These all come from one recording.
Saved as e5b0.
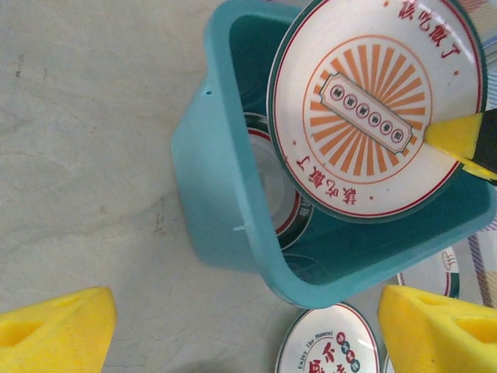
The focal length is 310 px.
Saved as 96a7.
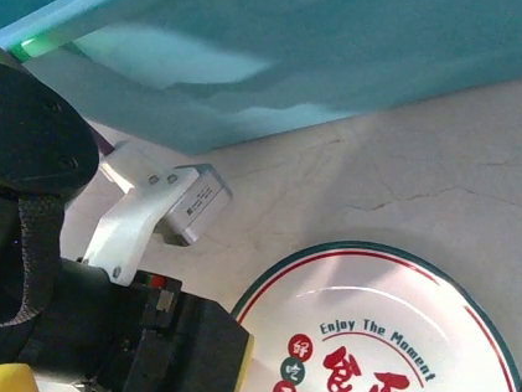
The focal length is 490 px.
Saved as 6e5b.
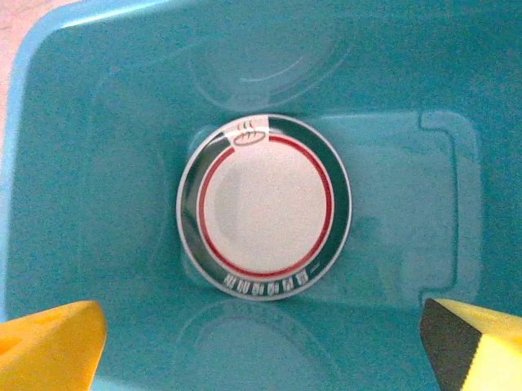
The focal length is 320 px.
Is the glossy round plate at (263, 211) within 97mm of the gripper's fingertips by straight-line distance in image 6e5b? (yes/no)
no
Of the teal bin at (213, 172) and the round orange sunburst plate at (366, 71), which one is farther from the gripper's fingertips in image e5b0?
the round orange sunburst plate
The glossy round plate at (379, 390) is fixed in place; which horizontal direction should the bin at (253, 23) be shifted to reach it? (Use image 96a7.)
right
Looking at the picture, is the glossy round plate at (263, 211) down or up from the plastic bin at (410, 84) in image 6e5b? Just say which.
down
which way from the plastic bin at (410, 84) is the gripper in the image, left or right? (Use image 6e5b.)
left
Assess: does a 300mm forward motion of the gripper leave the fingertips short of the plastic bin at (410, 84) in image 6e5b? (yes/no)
no
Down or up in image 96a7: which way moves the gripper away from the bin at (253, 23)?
down
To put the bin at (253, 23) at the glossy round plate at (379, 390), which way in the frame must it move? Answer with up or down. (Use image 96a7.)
down
